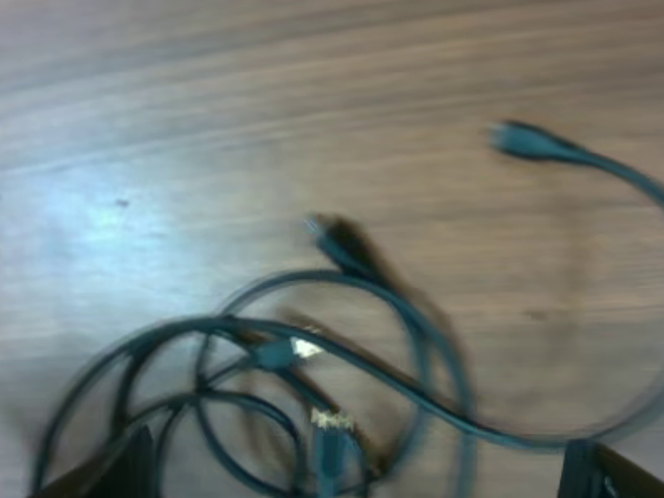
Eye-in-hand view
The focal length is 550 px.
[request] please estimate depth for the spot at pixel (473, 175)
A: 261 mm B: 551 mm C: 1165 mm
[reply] A
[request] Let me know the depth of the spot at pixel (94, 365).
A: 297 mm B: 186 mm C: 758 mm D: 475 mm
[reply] A
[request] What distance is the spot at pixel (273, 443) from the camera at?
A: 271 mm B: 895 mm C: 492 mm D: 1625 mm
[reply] A
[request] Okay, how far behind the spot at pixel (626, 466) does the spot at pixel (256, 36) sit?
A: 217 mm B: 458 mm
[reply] A
